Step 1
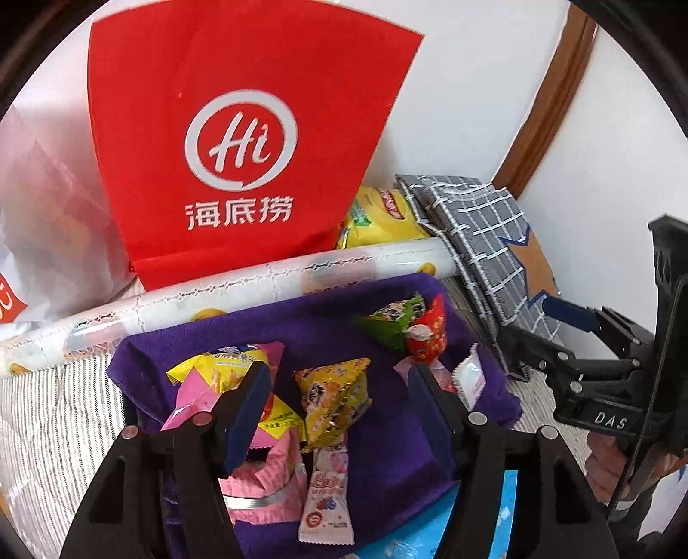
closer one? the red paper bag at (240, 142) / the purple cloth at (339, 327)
red paper bag
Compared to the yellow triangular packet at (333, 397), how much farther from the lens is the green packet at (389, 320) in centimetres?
8.1
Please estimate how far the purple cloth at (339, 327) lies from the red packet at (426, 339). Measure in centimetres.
8.9
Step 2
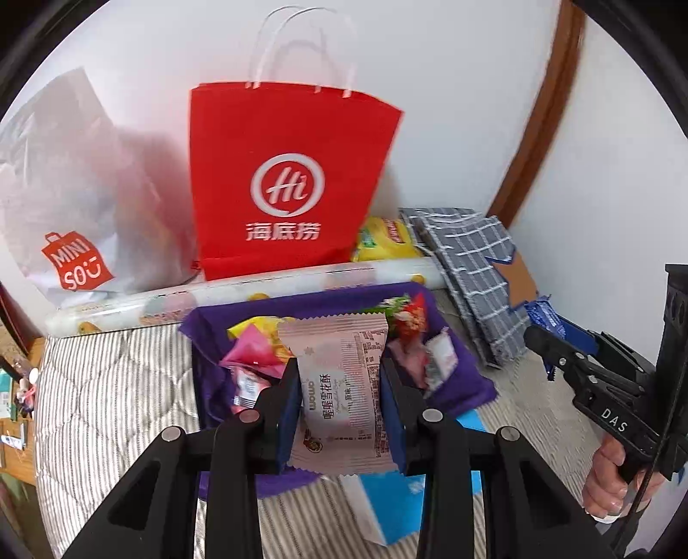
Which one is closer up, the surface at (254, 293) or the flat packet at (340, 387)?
flat packet at (340, 387)
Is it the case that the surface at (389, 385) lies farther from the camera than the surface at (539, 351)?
no
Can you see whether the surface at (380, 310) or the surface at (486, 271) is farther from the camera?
surface at (486, 271)
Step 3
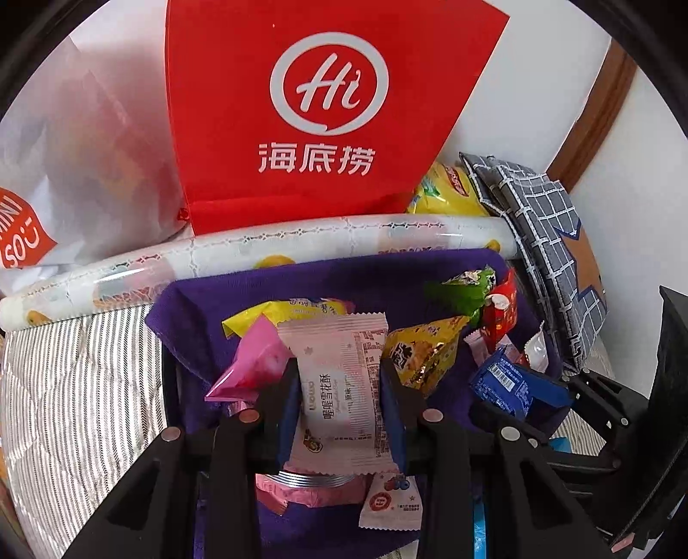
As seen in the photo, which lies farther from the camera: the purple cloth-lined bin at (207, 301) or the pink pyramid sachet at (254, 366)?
purple cloth-lined bin
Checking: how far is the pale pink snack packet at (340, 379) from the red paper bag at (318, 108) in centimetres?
17.5
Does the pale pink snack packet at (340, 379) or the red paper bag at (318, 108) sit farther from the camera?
red paper bag
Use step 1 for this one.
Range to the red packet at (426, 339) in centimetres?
20.6
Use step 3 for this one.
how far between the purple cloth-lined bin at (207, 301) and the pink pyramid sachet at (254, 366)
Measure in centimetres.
8.1
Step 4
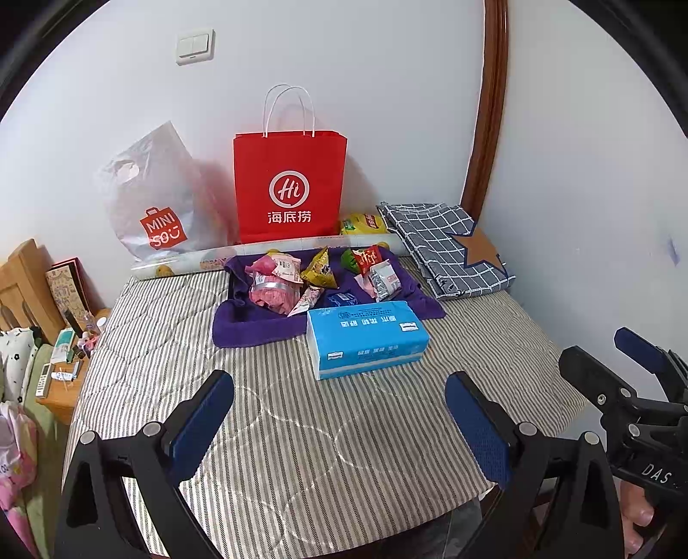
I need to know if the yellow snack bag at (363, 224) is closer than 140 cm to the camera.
yes
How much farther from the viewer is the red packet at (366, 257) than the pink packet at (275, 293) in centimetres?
8.6
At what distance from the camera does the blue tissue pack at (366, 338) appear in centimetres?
33.1
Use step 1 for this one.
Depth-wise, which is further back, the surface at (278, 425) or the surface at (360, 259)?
surface at (360, 259)
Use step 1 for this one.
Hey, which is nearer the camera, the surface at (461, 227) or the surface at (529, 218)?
surface at (461, 227)
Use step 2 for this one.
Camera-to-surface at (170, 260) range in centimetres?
29.7
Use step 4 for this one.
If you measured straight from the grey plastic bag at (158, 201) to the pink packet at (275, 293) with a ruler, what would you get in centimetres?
31.0
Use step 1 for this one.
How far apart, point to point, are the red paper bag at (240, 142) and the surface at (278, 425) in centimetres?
20.0
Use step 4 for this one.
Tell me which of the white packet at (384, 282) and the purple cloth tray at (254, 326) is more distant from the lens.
white packet
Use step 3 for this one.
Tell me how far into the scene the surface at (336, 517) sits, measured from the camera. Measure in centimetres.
12.3
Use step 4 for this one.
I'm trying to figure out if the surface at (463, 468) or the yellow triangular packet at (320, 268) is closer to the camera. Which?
surface at (463, 468)
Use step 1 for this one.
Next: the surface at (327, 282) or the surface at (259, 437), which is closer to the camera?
surface at (259, 437)
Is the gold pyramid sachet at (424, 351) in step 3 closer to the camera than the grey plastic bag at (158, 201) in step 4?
yes
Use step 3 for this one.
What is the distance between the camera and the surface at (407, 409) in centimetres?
8.1
